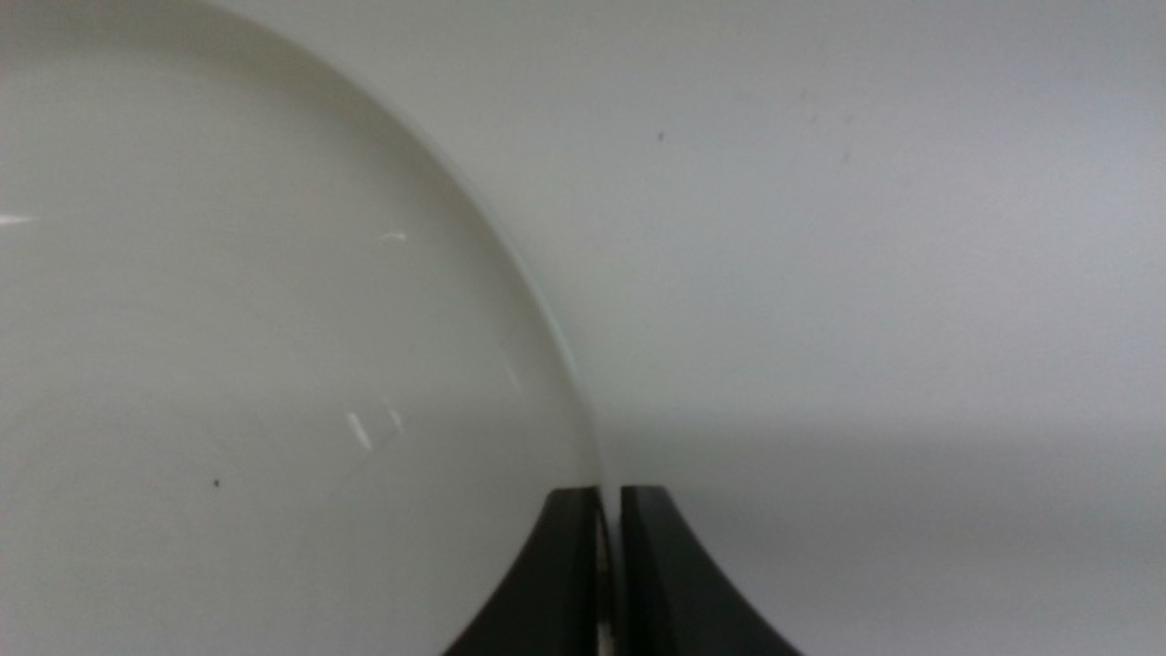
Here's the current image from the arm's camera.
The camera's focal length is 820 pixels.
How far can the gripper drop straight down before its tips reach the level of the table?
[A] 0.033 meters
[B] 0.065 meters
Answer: A
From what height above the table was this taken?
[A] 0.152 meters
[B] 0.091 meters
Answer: A
